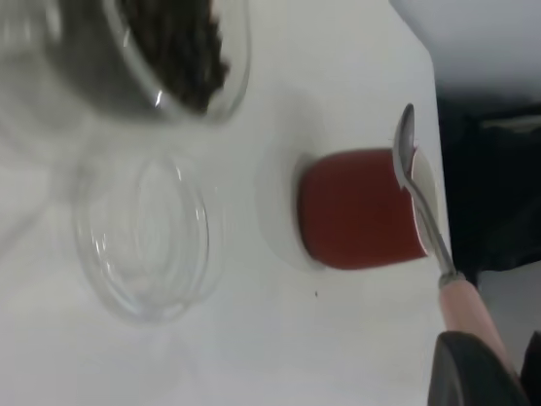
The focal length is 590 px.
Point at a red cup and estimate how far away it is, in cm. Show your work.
Pixel: (359, 223)
Endpoints: (348, 152), (370, 267)
Size in the image = √((370 − 348)² + (267 − 152)²) = 117 px
Real size ≈ 8.7 cm
Distance from the camera = focal length × real size / size in the image = 590 × 8.7 / 117 = 43.9 cm
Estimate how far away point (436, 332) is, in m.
0.80
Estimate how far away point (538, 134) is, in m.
1.19
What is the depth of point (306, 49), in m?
0.50
